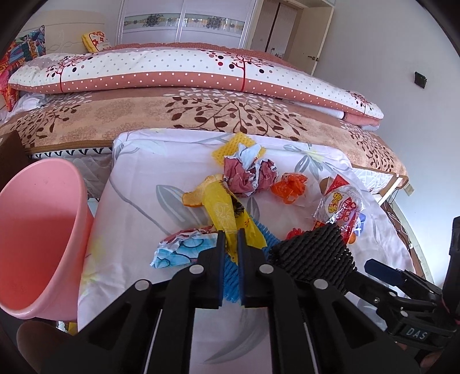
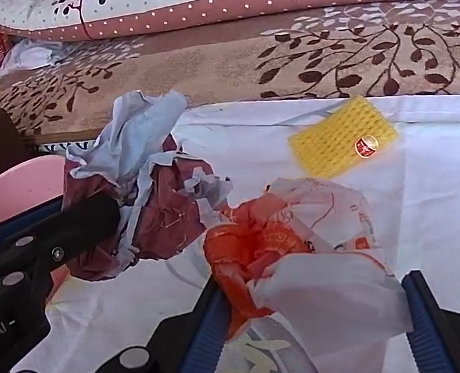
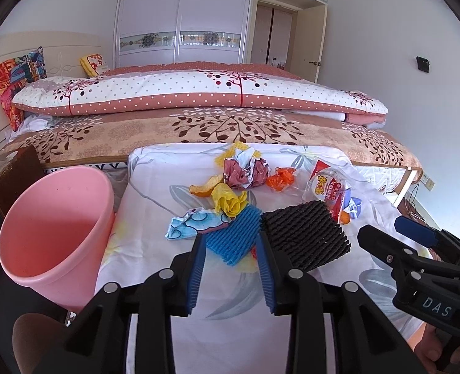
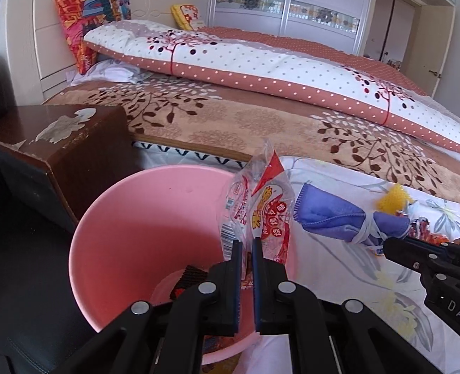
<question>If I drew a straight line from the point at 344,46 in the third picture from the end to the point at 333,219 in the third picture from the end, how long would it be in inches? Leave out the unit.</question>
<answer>15</answer>
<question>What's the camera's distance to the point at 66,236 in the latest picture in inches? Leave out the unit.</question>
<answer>13</answer>
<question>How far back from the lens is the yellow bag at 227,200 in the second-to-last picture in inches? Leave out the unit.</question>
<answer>8</answer>
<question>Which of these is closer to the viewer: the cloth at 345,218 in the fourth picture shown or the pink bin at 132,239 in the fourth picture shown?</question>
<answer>cloth</answer>
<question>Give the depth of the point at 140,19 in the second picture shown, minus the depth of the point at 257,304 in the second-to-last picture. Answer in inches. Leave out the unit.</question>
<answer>20</answer>
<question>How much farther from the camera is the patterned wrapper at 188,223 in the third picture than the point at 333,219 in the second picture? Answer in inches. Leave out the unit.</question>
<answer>4</answer>
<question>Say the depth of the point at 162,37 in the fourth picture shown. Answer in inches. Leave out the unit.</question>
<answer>21</answer>
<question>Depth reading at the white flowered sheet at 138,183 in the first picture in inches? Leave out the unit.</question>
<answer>8</answer>
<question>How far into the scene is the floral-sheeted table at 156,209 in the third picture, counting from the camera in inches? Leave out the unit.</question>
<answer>10</answer>
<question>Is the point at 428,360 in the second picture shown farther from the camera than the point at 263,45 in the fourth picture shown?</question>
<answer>no</answer>
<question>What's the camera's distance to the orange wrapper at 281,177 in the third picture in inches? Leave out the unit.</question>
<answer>11</answer>
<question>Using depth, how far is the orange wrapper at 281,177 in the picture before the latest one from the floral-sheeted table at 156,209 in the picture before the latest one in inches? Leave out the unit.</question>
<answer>7</answer>
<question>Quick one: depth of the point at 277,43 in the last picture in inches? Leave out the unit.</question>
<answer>45</answer>
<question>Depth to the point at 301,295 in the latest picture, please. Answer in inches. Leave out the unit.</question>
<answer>3</answer>
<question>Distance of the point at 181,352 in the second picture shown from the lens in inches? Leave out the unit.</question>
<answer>3</answer>
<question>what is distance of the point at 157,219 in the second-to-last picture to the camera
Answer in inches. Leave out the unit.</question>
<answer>9</answer>
